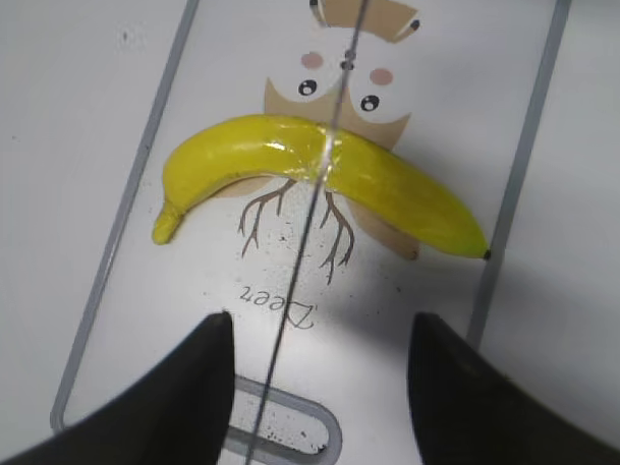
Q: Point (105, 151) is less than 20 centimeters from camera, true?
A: no
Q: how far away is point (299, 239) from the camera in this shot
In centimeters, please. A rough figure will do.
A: Looks like 29 centimeters.
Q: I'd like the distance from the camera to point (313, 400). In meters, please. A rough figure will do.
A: Estimated at 0.28 meters.
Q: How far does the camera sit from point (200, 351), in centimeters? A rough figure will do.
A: 10 centimeters.
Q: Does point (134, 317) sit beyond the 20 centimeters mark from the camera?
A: yes
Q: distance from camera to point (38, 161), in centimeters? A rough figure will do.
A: Roughly 32 centimeters from the viewpoint.
